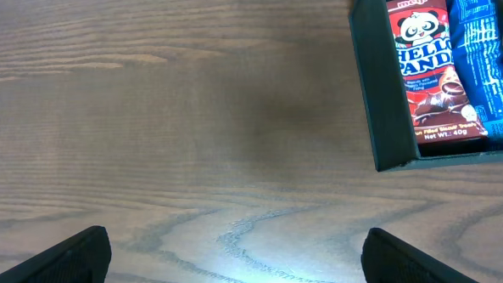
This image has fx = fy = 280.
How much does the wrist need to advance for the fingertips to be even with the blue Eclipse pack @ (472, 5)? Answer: It's 18.6 cm.
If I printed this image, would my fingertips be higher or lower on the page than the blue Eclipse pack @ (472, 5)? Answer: The fingertips are lower in the image.
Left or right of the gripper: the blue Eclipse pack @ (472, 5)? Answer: Right, I think.
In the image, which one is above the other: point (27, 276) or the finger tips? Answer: The finger tips appear above point (27, 276) in the image.
